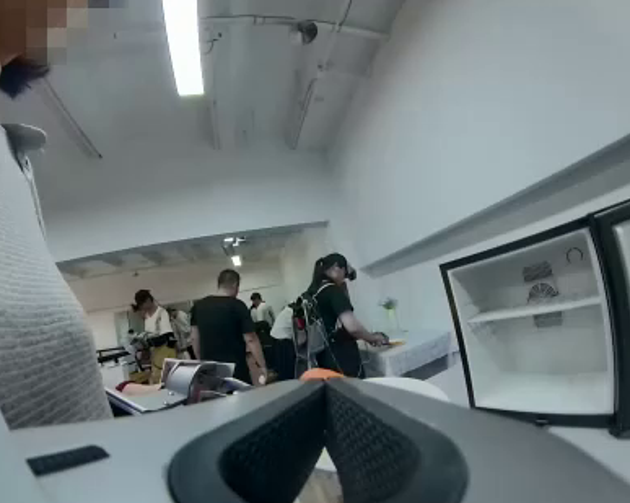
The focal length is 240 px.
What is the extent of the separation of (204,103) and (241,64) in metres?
0.654

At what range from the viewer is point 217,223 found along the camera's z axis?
8.635ft

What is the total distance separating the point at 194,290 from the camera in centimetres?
503.8

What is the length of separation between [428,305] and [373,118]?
1760 mm

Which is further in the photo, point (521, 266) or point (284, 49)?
point (284, 49)

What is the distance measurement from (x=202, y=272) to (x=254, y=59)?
4.419m

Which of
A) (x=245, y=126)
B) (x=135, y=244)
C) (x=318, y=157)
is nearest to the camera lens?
(x=135, y=244)

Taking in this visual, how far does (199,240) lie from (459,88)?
2.716 meters

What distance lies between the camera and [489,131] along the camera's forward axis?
42.97 inches

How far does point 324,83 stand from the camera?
6.954 feet

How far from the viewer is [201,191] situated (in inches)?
104.00

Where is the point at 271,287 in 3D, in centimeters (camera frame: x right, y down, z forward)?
(-93.5, 75.8, 513.4)

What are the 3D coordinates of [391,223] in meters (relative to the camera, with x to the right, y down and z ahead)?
(0.679, -0.249, 2.122)

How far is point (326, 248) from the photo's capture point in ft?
10.686

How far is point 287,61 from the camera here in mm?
1934

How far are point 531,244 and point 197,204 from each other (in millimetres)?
2860

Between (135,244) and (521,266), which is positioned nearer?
(521,266)

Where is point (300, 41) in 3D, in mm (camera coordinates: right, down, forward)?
(-105, -1425, 1385)

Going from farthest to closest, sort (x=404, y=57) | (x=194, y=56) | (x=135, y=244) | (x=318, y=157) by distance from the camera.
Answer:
(x=318, y=157) > (x=135, y=244) > (x=404, y=57) > (x=194, y=56)

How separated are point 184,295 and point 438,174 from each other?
523.5 cm

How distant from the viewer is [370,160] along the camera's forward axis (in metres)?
2.263

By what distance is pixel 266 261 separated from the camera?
17.381 feet

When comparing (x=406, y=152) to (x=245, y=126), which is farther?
(x=245, y=126)
